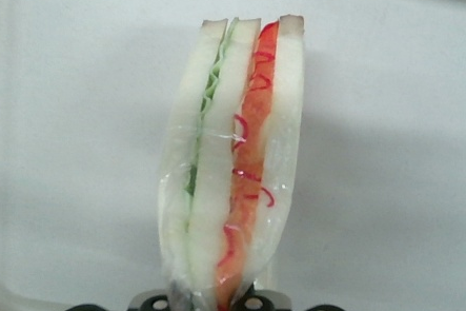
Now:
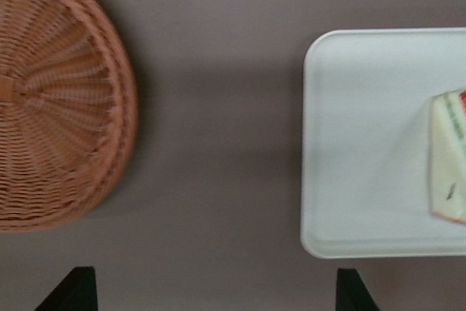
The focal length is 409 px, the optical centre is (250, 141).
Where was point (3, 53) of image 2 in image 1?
out of view
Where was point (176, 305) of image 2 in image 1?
out of view
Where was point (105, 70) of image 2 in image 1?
out of view
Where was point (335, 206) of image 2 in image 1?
[39, 239]
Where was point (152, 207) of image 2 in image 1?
out of view
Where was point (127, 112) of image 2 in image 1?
out of view
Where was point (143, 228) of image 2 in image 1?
out of view
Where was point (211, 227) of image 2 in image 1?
out of view
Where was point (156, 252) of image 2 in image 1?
out of view
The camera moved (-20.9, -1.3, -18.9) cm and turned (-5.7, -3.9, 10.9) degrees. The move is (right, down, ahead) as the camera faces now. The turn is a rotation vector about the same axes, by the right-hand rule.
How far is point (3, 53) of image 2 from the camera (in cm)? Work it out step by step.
Match in image 1: out of view, so can't triangulate
Estimated depth ≈ 41.4 cm
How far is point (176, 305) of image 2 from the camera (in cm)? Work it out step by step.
Match in image 1: out of view, so can't triangulate
Estimated depth ≈ 52.9 cm
